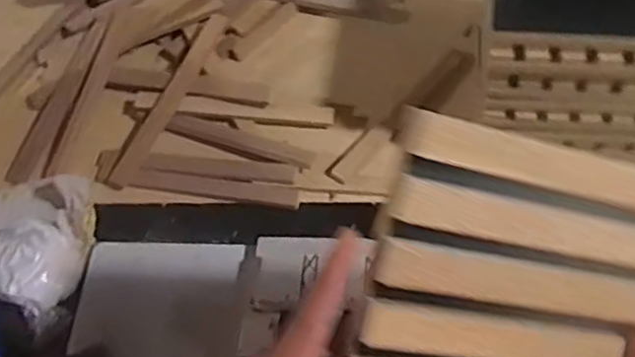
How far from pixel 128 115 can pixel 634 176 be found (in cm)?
62.0

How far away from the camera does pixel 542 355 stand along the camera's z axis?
0.338 meters

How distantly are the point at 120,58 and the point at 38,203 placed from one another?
0.645 ft

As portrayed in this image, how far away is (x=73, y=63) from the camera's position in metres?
0.849

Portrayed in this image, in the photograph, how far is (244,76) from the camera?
851 mm

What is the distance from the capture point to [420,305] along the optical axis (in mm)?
321

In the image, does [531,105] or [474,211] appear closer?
[474,211]

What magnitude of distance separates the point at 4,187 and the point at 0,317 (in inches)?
6.52

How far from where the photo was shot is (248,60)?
0.849 m

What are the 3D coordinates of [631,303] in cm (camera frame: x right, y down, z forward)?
(17.3, 6.8, 34.8)

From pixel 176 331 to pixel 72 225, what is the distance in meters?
0.158

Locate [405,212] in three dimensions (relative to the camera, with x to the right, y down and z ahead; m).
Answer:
(0.042, 0.016, 0.305)

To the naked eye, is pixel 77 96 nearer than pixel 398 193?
No

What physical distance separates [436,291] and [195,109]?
0.512m

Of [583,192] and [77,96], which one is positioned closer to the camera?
[583,192]

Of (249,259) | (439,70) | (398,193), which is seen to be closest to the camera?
(398,193)

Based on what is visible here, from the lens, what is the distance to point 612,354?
34.9 cm

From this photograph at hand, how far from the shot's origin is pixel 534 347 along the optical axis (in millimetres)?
337

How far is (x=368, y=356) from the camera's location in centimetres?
31.9

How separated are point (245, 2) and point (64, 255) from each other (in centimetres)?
38.0

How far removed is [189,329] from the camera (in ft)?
2.158

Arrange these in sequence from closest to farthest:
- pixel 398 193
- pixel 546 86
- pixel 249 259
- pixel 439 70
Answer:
pixel 398 193 → pixel 546 86 → pixel 249 259 → pixel 439 70

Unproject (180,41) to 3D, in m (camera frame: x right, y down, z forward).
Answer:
(-0.169, -0.171, 0.864)
